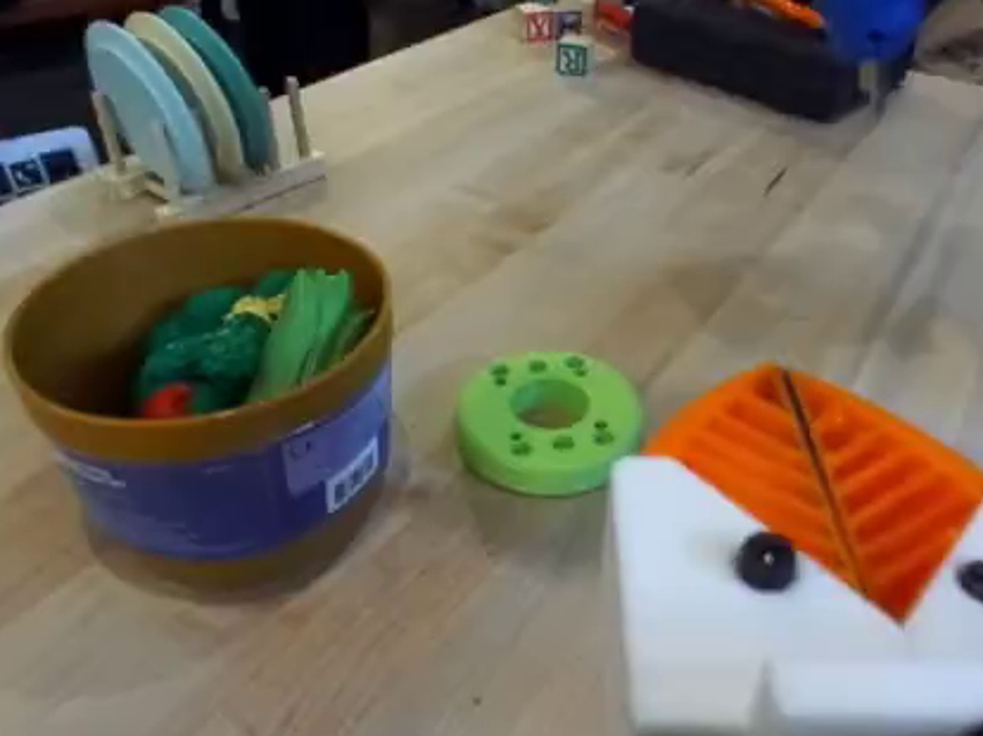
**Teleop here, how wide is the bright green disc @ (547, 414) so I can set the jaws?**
8.7cm

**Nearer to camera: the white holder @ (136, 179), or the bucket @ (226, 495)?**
The bucket

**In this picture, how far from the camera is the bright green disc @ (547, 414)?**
42.7cm

